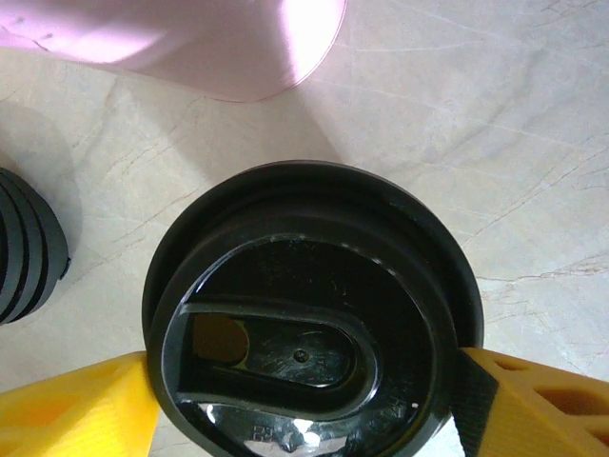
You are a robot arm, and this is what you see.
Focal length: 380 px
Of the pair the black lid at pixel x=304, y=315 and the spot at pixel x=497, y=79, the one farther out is the spot at pixel x=497, y=79.
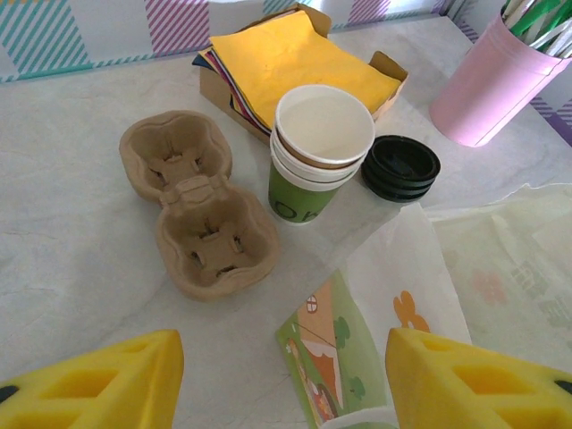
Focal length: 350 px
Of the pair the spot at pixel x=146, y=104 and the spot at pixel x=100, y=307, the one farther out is the spot at pixel x=146, y=104.
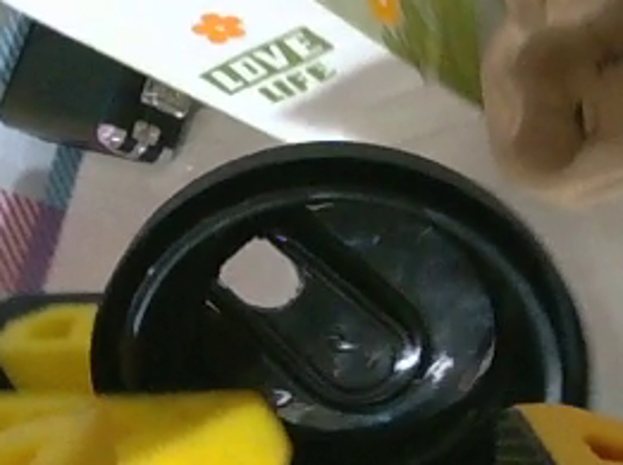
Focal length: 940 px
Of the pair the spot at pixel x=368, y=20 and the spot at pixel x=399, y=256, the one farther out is the spot at pixel x=368, y=20.
